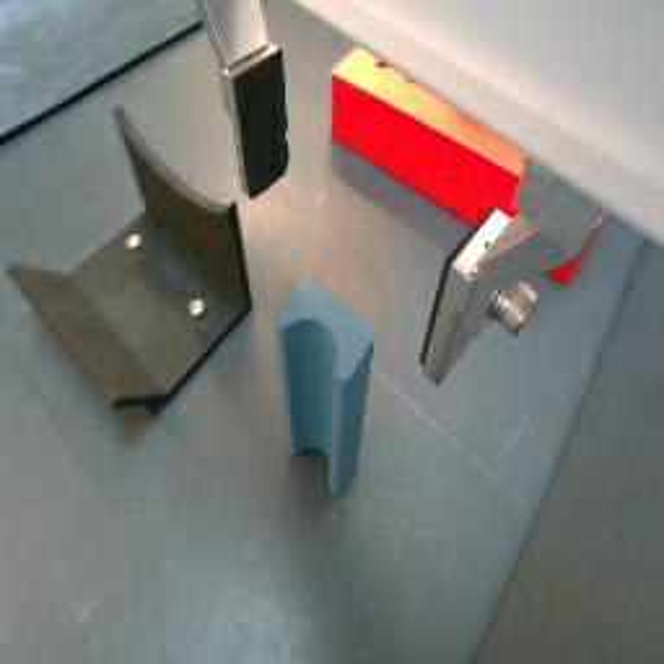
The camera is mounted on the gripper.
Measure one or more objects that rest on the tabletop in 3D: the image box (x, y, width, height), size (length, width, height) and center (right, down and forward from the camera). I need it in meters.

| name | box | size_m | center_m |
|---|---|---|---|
| blue plastic block | [275, 280, 101, 213] | [0.040, 0.025, 0.101] | [-0.003, 0.029, 0.207] |
| black metal bracket | [10, 109, 242, 298] | [0.119, 0.104, 0.062] | [-0.135, -0.029, 0.269] |

